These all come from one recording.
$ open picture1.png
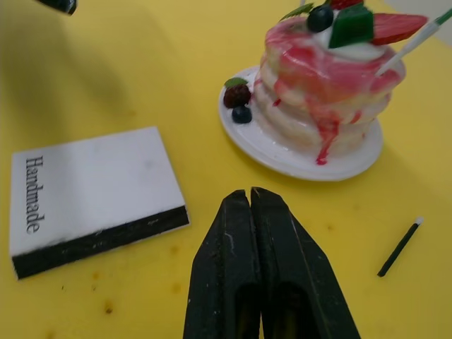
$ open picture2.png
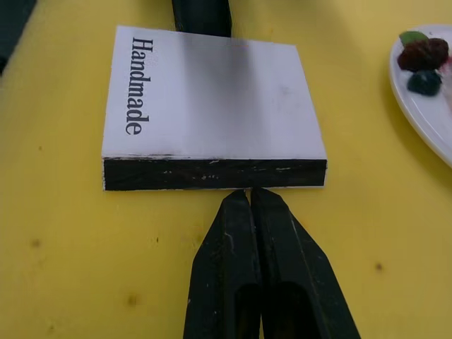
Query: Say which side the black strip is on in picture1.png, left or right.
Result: left
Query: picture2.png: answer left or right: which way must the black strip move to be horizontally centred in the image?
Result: right
